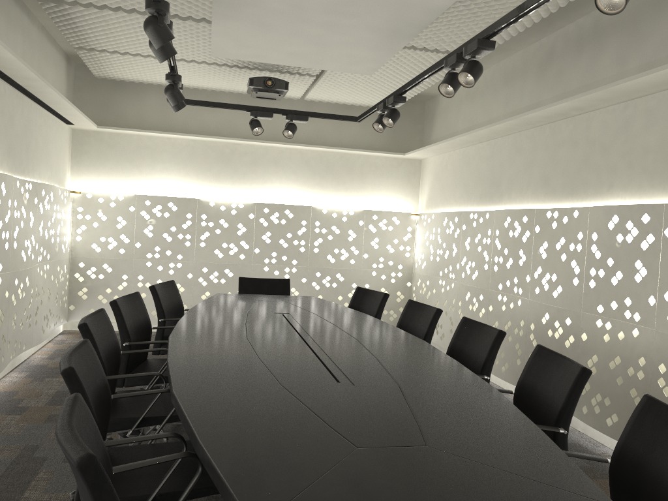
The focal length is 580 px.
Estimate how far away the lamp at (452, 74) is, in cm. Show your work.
Opposite edges: (457, 53), (446, 97)
True size ~ 23.0 cm
Size in pixels = sqrt((457 - 446)**2 + (97 - 53)**2) = 45 px
Depth = focal length * true size / size in pixels = 580 * 23.0 / 45 = 296.4 cm
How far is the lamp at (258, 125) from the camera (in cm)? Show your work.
Opposite edges: (258, 111), (258, 135)
True size ~ 19.1 cm
Size in pixels = 135 - 111 = 24 px
Depth = focal length * true size / size in pixels = 580 * 19.1 / 24 = 461.6 cm
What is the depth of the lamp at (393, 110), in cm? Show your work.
Opposite edges: (400, 95), (387, 127)
True size ~ 22.9 cm
Size in pixels = sqrt((400 - 387)**2 + (127 - 95)**2) = 35 px
Depth = focal length * true size / size in pixels = 580 * 22.9 / 35 = 379.5 cm
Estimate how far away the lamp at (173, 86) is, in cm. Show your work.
Opposite edges: (171, 67), (177, 111)
True size ~ 27.5 cm
Size in pixels = sqrt((177 - 171)**2 + (111 - 67)**2) = 44 px
Depth = focal length * true size / size in pixels = 580 * 27.5 / 44 = 362.5 cm
